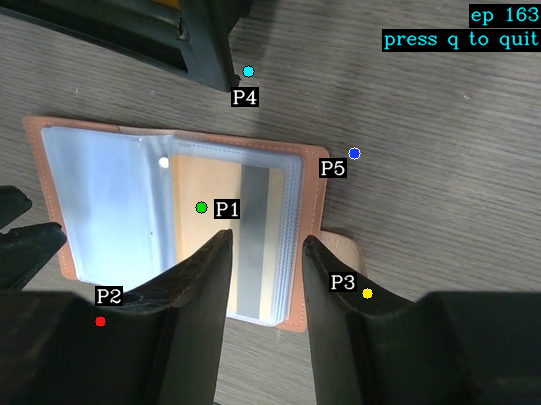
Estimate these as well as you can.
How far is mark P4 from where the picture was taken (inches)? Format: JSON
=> {"answer_in": 5.5}
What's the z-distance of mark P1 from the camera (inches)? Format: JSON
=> {"answer_in": 6.3}
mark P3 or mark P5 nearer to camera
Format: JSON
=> {"answer": "mark P3"}
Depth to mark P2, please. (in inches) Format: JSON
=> {"answer_in": 1.7}
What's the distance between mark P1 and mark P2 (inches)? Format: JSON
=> {"answer_in": 4.7}
